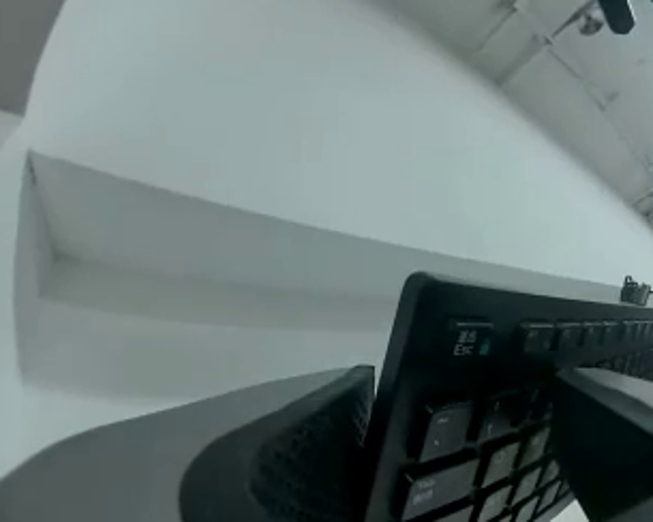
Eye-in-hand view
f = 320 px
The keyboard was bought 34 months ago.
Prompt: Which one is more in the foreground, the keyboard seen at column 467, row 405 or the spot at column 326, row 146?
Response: the keyboard seen at column 467, row 405

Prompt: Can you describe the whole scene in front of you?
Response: A black keyboard stands at an angle in the lower right, with dark gripper fingers on either side of it. Behind it is a smooth white surface with a long recess, and a pale ceiling shows in the upper right.

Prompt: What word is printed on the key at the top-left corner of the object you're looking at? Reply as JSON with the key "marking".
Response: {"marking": "Esc"}

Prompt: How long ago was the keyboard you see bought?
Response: 34 months ago

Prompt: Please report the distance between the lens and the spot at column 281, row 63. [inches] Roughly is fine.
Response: 21 in

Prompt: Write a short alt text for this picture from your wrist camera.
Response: A black keyboard is tilted between dark gripper fingers in front of a plain white surface with a recess.

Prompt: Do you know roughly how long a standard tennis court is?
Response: About 23.8 metres (78 feet)

